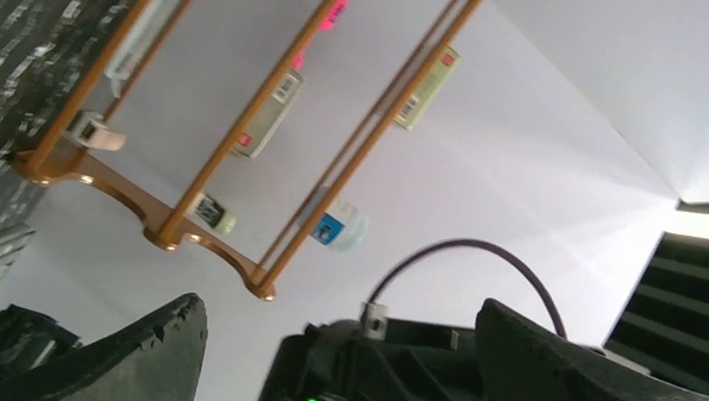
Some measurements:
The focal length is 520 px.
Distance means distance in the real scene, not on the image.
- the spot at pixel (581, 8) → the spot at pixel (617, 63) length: 12.2 centimeters.
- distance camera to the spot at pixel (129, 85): 63.3 centimeters.
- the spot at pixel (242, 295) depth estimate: 84.7 centimeters.
